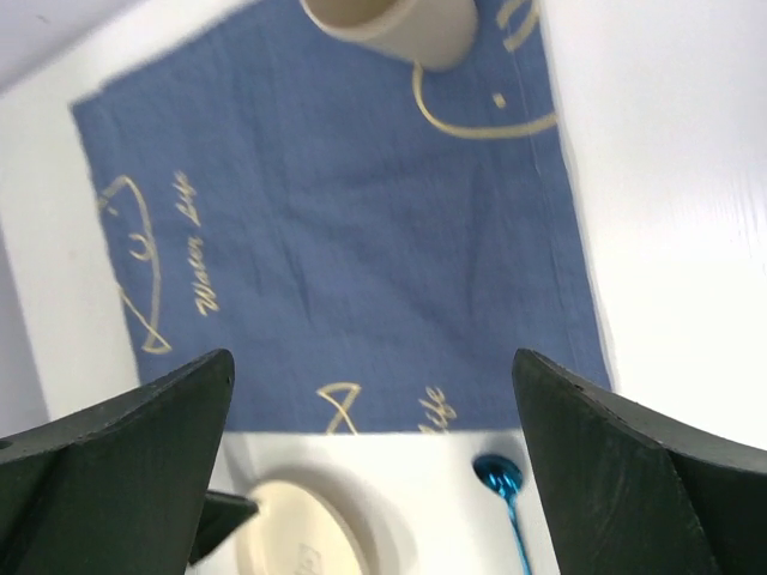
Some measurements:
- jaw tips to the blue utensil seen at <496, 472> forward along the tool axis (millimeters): 50
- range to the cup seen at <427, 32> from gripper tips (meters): 0.23
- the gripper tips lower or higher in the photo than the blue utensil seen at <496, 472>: higher
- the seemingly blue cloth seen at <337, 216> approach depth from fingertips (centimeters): 25
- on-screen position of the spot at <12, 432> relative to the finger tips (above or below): below
